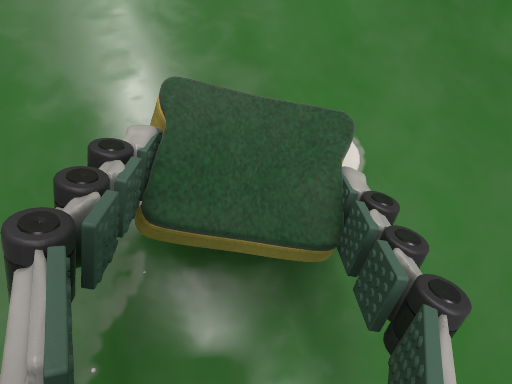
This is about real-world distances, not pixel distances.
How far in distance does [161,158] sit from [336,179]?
0.230 ft

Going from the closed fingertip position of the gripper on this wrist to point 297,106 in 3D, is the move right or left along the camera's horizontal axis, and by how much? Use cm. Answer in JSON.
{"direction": "right", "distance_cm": 2.3}

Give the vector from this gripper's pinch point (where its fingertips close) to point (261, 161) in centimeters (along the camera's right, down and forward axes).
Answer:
(0.6, -1.0, 0.4)

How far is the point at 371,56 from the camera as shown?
10.42 inches

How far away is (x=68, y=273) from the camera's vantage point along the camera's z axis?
0.082m

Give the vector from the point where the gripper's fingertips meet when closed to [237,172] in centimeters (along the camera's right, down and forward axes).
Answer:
(-0.4, -0.6, 0.0)

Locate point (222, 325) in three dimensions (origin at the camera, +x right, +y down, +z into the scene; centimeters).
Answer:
(-1.7, 6.7, 18.5)

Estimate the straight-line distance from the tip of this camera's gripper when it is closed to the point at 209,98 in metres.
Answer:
0.042

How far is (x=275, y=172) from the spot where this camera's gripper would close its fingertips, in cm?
1.4

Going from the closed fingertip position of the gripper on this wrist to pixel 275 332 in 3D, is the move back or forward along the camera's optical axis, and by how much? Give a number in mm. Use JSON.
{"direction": "forward", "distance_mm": 39}

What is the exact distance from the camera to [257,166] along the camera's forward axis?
6.00 inches

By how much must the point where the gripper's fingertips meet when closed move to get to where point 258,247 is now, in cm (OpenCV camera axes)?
(0.5, 2.6, 0.5)

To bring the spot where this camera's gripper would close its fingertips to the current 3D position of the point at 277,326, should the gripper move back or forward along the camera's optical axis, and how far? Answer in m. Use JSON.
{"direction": "forward", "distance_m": 0.040}

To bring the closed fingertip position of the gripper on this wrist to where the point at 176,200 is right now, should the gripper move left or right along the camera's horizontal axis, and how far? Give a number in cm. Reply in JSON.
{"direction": "left", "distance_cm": 2.5}

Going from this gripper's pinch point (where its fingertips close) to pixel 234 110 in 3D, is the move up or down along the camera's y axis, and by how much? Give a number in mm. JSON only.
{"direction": "up", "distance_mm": 33}

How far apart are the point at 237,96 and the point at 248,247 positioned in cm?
6.6

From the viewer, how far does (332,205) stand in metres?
0.147

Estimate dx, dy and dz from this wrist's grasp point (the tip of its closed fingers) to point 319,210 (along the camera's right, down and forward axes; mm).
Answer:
(29, 10, -4)

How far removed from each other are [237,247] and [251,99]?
0.216ft

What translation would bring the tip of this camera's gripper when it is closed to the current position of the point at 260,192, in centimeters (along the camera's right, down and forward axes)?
(0.6, 0.3, -0.1)
